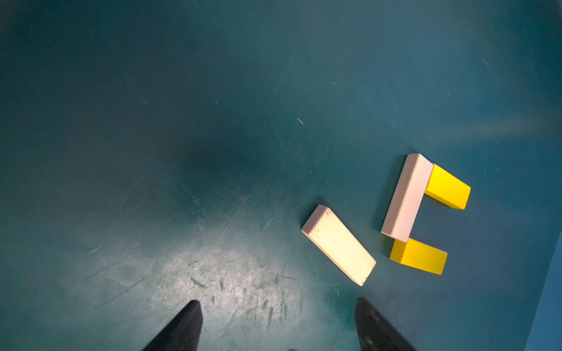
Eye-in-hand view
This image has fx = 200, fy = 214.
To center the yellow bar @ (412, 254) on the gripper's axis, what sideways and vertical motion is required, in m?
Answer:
In the gripper's own frame, pointing the fingers straight at the yellow bar @ (412, 254) calls for a shift of 0.150 meters right and 0.083 meters down.
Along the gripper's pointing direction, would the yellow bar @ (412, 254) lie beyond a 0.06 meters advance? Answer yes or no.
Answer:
yes
